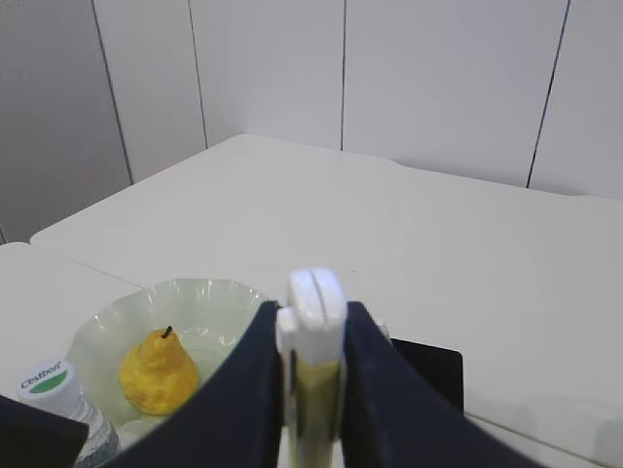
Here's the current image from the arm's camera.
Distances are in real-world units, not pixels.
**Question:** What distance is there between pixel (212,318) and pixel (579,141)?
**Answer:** 70.3 cm

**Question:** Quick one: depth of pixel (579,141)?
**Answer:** 85.2 cm

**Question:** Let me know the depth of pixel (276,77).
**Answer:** 113.5 cm

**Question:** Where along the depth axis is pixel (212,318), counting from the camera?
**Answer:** 57.0 cm

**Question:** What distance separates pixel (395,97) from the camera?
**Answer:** 99.8 cm

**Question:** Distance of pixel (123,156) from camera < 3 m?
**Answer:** Yes

